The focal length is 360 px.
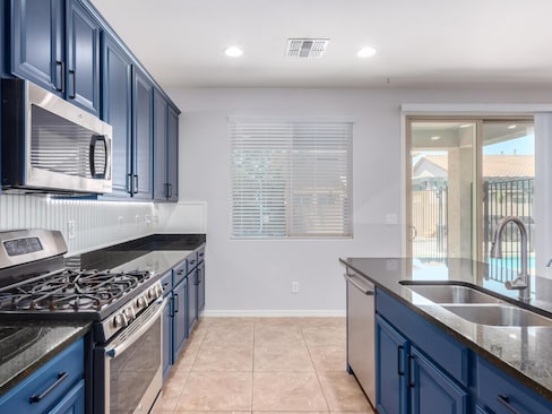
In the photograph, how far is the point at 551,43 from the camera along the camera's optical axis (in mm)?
3218

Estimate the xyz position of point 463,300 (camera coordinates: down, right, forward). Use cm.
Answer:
(52, 103, 209)

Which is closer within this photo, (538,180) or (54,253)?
(54,253)

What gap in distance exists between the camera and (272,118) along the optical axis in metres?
4.21

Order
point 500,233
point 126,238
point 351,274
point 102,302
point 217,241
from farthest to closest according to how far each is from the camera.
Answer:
1. point 217,241
2. point 126,238
3. point 351,274
4. point 500,233
5. point 102,302

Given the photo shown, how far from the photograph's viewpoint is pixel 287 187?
4.27m

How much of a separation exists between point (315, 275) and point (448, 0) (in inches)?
115

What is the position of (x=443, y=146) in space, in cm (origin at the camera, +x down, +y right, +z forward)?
(-72, 199, 445)

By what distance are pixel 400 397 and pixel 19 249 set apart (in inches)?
79.5

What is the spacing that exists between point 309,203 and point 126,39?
2520mm

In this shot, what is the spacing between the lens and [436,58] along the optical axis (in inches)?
136

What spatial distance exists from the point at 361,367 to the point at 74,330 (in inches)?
74.9

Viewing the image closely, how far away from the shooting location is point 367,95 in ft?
14.2

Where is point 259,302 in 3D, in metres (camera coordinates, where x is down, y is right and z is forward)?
(1.12, -0.20, 4.24)

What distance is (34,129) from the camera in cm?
132

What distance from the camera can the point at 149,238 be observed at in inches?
156

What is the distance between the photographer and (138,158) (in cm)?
271

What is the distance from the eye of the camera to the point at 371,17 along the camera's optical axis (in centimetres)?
267

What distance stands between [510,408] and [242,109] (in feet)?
12.2

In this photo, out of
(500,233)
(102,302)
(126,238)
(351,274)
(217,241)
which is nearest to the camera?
(102,302)

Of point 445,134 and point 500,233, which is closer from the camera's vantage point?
point 500,233

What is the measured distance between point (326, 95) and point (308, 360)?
9.40 feet

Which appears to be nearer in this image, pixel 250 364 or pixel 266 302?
pixel 250 364
